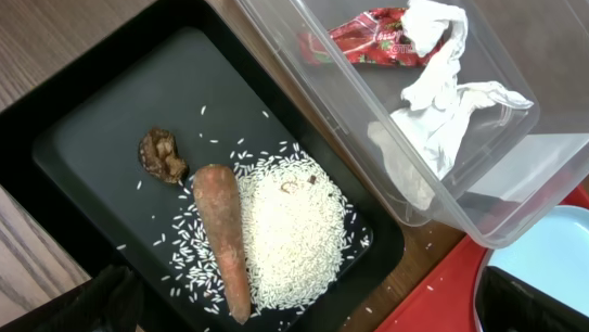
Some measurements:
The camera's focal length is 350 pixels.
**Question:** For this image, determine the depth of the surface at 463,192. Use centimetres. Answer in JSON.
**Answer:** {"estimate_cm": 31.1}

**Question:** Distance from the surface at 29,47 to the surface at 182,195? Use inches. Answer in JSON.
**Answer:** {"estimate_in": 6.3}

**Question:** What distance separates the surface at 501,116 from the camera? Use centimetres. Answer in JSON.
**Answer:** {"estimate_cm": 33.4}

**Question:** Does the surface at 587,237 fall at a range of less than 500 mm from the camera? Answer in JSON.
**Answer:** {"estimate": true}

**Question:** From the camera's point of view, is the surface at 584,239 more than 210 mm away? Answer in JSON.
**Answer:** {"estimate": true}

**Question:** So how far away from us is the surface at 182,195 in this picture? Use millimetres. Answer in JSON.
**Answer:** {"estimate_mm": 288}

